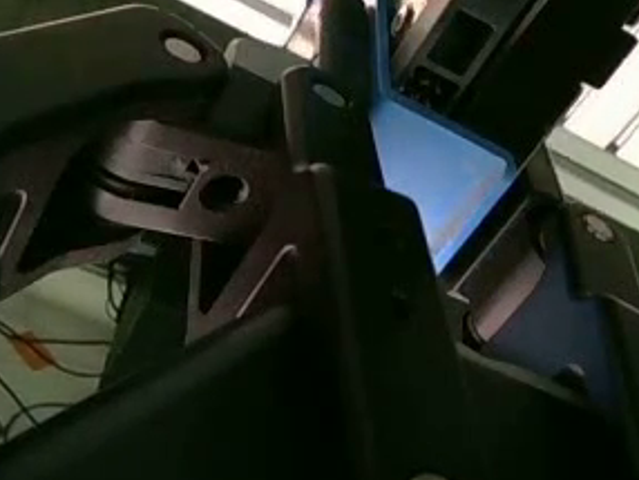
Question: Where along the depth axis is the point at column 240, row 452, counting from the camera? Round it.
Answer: About 3 in.

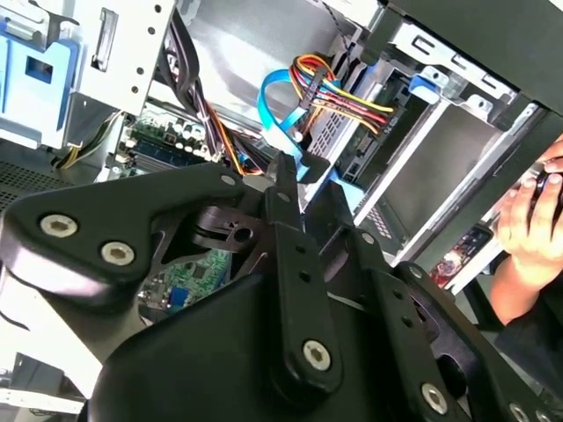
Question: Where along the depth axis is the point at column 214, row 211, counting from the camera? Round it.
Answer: About 4 in.

